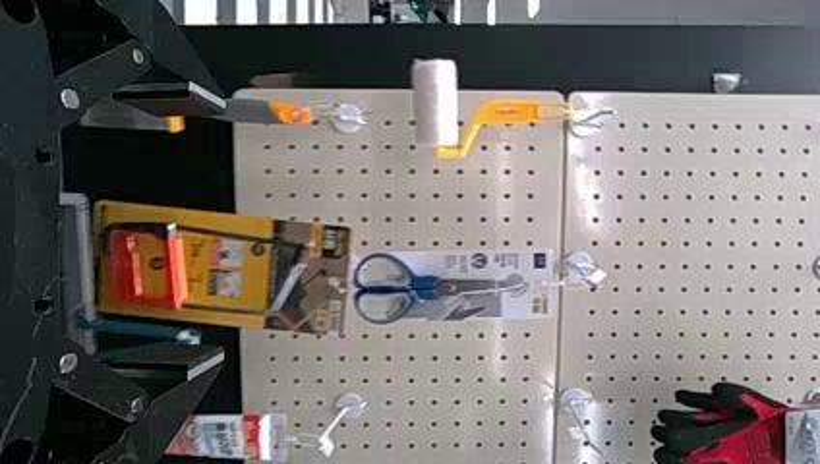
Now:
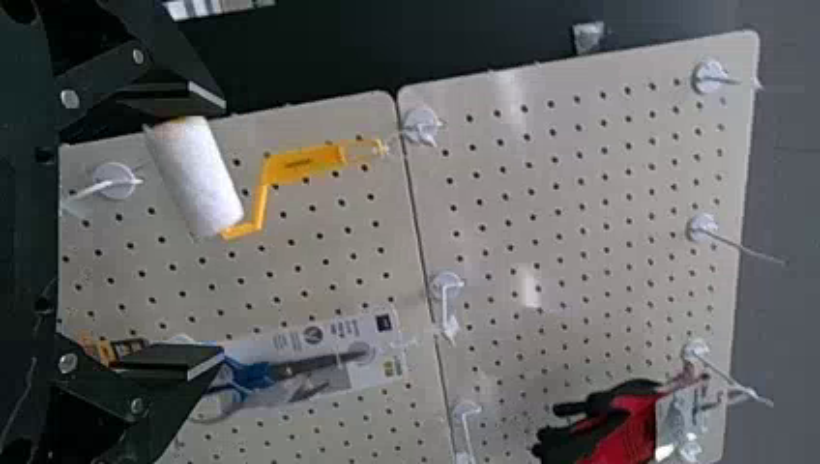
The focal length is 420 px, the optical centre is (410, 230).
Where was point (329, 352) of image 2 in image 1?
[490, 278]
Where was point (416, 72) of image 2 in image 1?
[581, 87]
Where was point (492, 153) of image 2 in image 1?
[636, 157]
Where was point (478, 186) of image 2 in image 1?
[621, 183]
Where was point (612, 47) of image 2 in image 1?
[748, 91]
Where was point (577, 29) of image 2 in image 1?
[716, 76]
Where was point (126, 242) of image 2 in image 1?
[338, 167]
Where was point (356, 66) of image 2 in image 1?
[536, 75]
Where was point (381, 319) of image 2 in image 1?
[538, 257]
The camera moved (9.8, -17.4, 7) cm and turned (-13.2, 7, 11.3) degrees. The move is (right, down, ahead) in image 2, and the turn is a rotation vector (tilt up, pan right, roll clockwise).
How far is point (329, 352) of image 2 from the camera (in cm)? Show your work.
Match in image 1: (490, 278)
Lens distortion: small
With the camera's turn undone = (490, 278) rotated by (13.2, -7, -11.3) degrees = (436, 170)
Parallax in y = 170 - 352 = -182 px
Pixels from centre = 170 - 230 = -60 px
Depth = (focal length * move down - pixels from centre * move ahead) / parallax = (420 * (-17.4) - (-60) * 7) / (-182) = (-7308 - (-420)) / (-182) = -6888 / (-182) = 37.8 cm
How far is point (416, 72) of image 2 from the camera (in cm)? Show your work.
Match in image 1: (581, 87)
Lens distortion: small
With the camera's turn undone = (581, 87) rotated by (13.2, -7, -11.3) degrees = (497, -53)
Parallax in y = -53 - 72 = -125 px
Pixels from centre = -53 - 230 = -283 px
Depth = (focal length * move down - pixels from centre * move ahead) / parallax = (420 * (-17.4) - (-283) * 7) / (-125) = (-7308 - (-1981)) / (-125) = -5327 / (-125) = 42.6 cm
